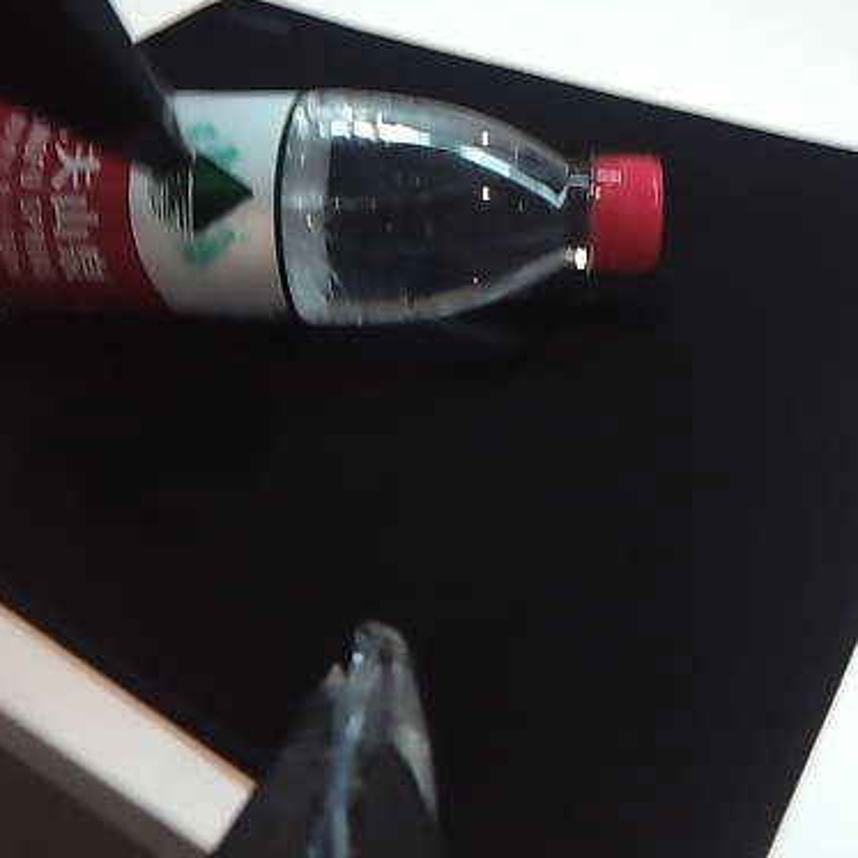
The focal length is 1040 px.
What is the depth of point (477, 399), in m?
0.28
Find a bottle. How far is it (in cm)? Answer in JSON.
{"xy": [325, 208], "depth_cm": 26.9}
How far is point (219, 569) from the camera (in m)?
0.24
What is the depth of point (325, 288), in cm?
27.5
